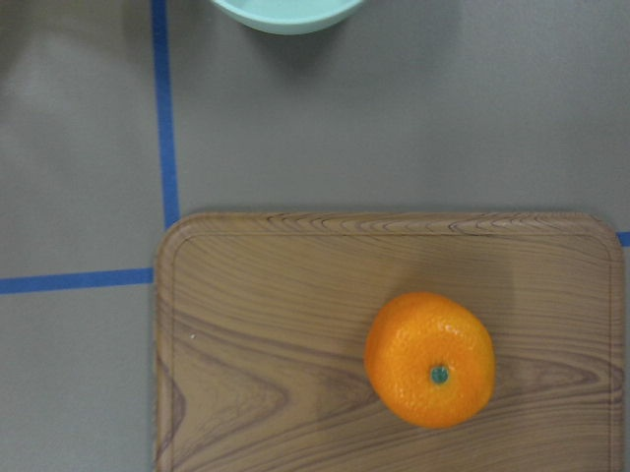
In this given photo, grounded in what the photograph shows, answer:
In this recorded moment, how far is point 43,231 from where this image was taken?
297mm

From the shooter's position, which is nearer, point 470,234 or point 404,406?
point 404,406

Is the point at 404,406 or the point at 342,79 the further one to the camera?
the point at 342,79

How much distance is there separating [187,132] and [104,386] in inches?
6.85

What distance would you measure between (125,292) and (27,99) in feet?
0.465

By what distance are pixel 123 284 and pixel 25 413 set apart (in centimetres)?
10.5

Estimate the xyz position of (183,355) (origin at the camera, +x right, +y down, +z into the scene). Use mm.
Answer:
(-83, 73, 287)

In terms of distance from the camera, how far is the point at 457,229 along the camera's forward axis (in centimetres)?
29.1

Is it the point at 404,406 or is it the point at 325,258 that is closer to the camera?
the point at 404,406

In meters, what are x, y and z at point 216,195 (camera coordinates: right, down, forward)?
(-0.065, -0.028, 0.299)

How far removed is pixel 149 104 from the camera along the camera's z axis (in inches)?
11.79

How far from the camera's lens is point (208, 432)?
0.288 metres

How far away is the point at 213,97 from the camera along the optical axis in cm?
30.1

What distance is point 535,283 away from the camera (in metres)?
0.292

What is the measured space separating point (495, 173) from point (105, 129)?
0.845 feet

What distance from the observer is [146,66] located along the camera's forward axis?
11.81 inches

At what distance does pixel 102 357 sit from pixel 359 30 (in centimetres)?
27.2

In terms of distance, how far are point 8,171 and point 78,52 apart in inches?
3.56

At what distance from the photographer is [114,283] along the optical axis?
11.71 inches

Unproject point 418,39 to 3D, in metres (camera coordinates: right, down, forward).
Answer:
(0.068, -0.132, 0.303)

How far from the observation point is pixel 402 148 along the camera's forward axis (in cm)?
30.2
